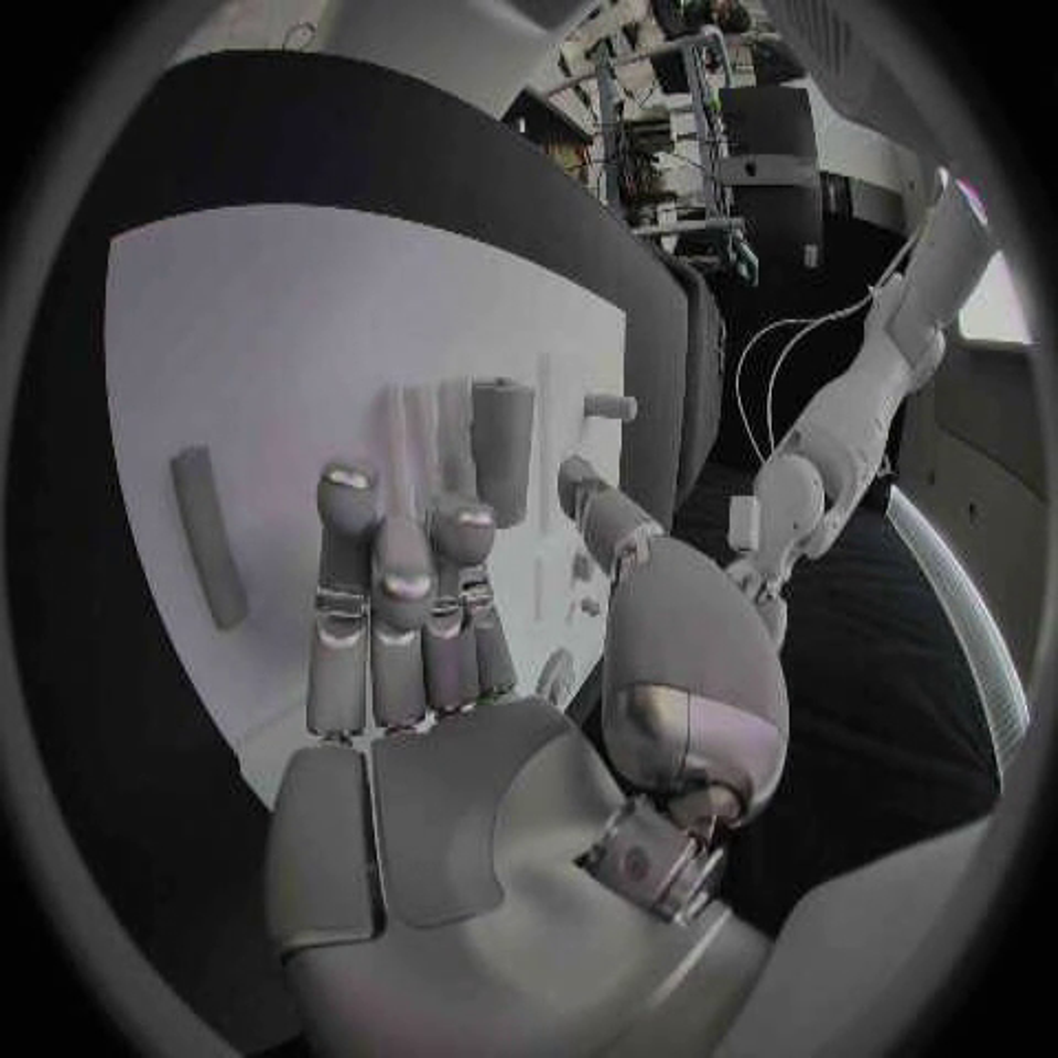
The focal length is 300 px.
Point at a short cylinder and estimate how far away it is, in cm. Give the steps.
Position in the image: (503, 448)
Edges: (472, 454), (530, 454)
Size in the image = 530 - 472 = 58 px
True size ≈ 2.9 cm
Depth = focal length · true size / size in the image = 300 · 2.9 / 58 = 15.0 cm
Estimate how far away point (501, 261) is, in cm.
14.3
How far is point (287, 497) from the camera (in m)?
0.093
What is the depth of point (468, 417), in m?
0.144
